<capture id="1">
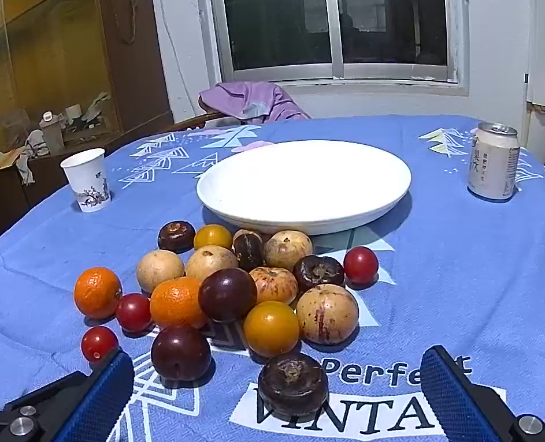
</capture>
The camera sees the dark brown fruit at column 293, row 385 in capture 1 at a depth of 18.7 centimeters.
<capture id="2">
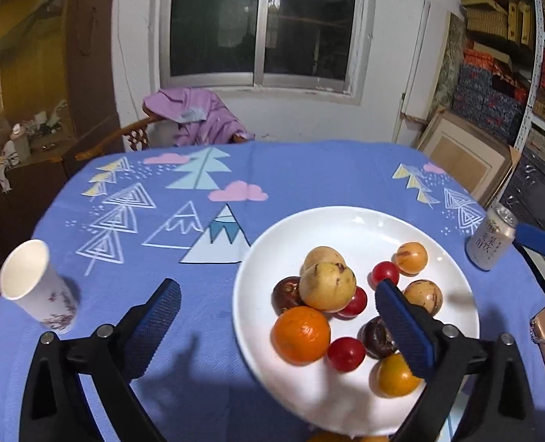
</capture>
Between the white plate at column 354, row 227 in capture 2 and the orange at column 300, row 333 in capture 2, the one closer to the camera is the orange.
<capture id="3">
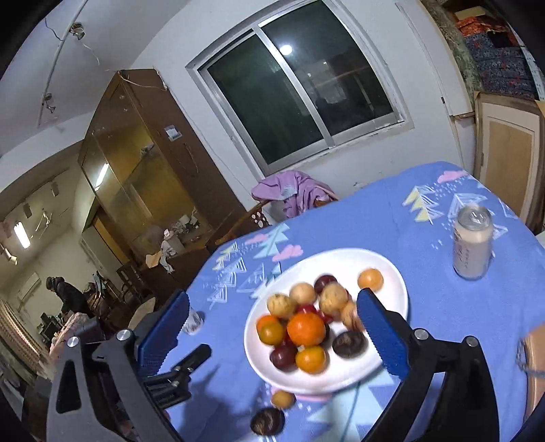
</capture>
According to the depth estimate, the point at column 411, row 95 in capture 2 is 112.7 centimeters from the camera.
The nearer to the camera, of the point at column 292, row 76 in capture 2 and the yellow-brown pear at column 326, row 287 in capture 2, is the yellow-brown pear at column 326, row 287 in capture 2.
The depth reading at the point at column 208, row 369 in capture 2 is 17.0 centimeters.
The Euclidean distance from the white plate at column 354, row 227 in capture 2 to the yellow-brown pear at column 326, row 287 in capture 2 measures 14.5 centimeters.
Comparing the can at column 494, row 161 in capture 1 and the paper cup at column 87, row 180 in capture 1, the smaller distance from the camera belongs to the can.
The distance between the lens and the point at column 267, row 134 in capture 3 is 145.4 centimeters.
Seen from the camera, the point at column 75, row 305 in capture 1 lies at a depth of 30.5 centimeters.
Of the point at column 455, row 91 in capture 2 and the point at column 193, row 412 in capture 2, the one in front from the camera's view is the point at column 193, row 412 in capture 2.
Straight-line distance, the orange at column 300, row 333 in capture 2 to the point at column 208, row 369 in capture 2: 8.9 centimeters.
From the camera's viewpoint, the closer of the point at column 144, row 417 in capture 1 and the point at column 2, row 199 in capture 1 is the point at column 144, row 417 in capture 1.
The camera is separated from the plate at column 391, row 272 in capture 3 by 26.6 centimeters.
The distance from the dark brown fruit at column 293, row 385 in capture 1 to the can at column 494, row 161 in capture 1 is 35.6 centimeters.
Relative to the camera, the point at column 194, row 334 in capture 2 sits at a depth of 19.3 centimeters.
